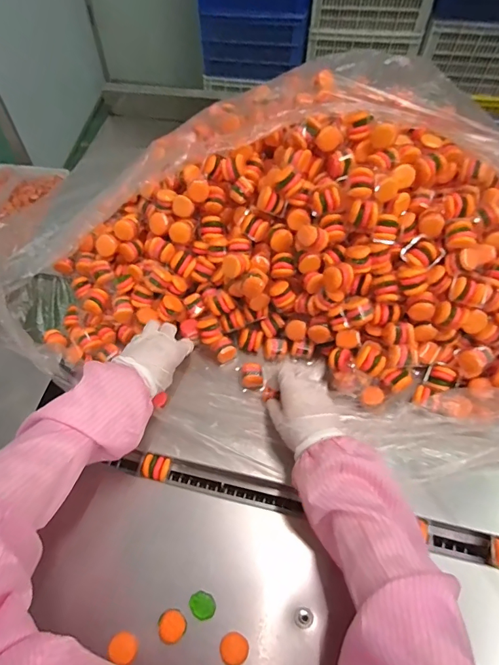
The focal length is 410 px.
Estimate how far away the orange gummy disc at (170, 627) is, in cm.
42.9
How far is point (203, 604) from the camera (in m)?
0.438
